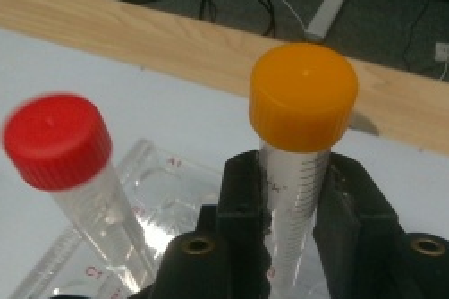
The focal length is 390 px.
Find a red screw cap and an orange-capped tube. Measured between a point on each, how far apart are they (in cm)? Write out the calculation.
Red screw cap: pixel (56, 136), depth ≈ 8.1 cm
Orange-capped tube: pixel (303, 93), depth ≈ 6.6 cm
Gap across the image ≈ 5.0 cm
Depth gap = 8.1 - 6.6 = 1.5 cm
Total distance = √(gap across the image² + depth gap²) = √(5.0² + 1.5²) = 5.2 cm
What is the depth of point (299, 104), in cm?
6.5
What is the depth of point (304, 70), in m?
0.068
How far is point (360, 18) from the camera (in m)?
1.408
